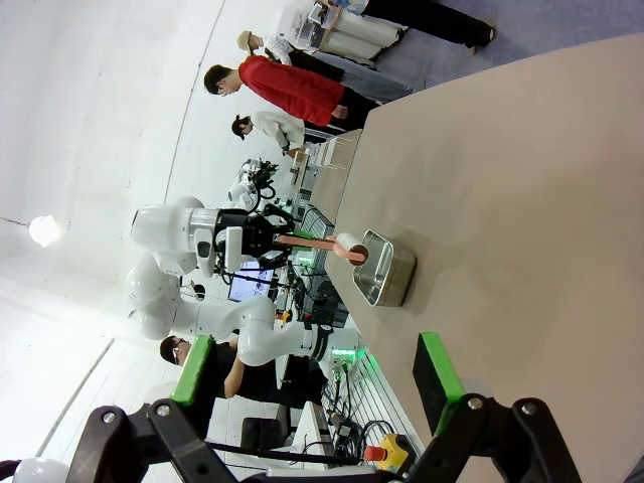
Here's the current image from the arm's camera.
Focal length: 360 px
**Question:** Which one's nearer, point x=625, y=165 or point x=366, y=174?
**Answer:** point x=625, y=165

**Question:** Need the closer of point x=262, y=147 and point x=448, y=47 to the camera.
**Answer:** point x=448, y=47

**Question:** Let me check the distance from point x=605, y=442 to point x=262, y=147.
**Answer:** 446.1cm

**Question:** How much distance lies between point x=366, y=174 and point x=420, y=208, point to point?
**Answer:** 42.8cm

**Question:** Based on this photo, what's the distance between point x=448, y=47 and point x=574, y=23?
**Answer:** 147.7cm

